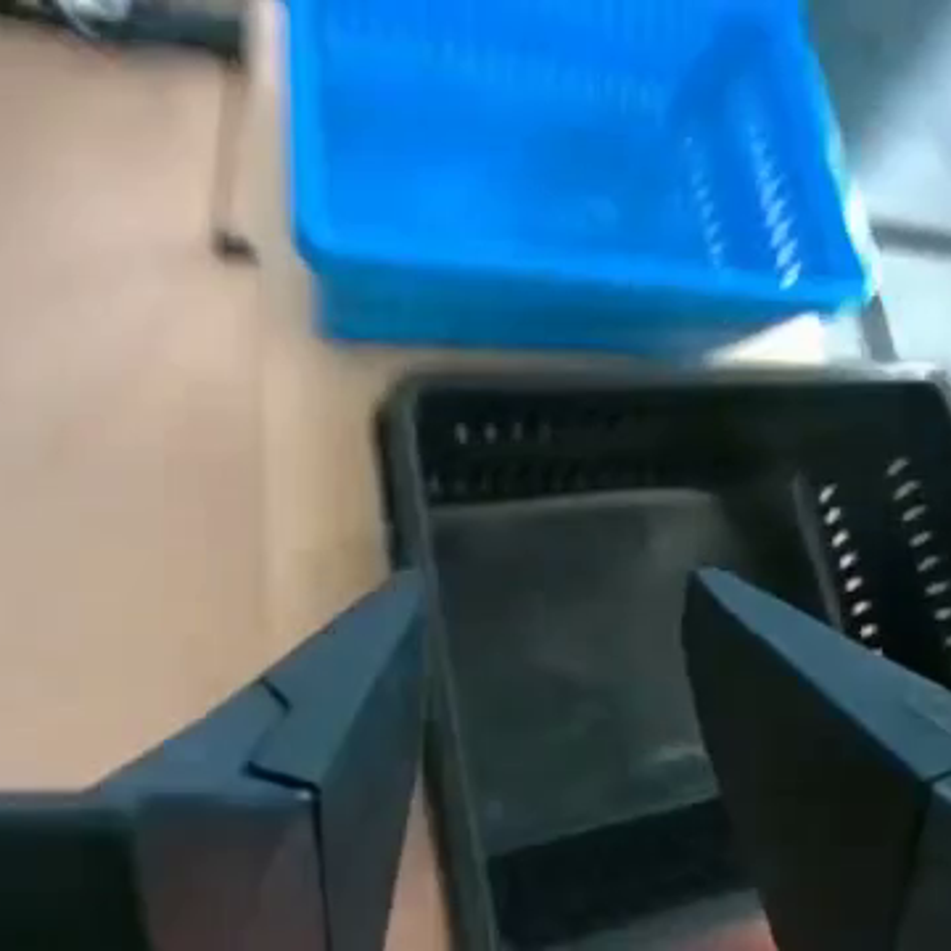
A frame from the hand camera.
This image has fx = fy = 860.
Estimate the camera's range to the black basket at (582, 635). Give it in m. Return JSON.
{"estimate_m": 0.408}

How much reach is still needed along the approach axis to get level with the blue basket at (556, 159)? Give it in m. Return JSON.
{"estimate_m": 0.445}

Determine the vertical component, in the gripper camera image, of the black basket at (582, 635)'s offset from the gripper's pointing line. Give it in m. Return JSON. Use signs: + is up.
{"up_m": -0.158}

